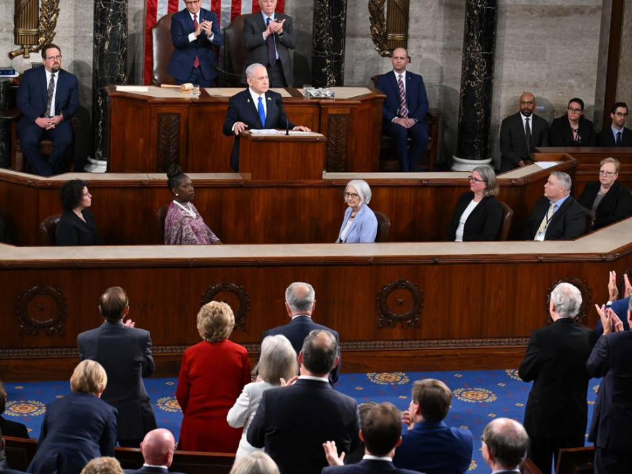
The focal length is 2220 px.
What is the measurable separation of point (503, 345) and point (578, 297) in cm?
484

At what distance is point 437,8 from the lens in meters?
25.7

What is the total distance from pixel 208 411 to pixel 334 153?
33.5 feet

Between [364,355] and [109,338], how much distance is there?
15.1 ft

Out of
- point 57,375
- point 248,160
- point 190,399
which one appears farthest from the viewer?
point 248,160

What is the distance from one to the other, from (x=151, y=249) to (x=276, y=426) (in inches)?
242

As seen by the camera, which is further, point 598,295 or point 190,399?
point 598,295

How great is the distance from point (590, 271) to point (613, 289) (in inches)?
141

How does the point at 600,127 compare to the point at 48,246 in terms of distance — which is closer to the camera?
the point at 48,246

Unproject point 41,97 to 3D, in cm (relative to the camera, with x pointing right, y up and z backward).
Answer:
(-272, 139, -2204)

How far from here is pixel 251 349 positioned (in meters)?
15.2

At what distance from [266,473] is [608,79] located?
62.4ft

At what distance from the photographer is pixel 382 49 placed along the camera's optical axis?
25.7m

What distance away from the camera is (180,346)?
15.0 metres

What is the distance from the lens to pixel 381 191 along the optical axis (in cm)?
1823

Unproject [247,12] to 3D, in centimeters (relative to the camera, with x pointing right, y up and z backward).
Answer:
(-77, 253, -2497)

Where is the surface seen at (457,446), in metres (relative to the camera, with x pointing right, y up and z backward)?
(0.56, -0.84, -8.87)

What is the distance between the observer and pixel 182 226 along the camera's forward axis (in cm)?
1598

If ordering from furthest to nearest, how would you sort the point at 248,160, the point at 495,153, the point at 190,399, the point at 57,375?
the point at 495,153 → the point at 248,160 → the point at 57,375 → the point at 190,399

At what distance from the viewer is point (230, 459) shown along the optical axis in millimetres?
9560

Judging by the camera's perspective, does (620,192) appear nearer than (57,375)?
No

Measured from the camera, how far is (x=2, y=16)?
23.9 meters

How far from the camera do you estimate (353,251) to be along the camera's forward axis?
50.5 feet
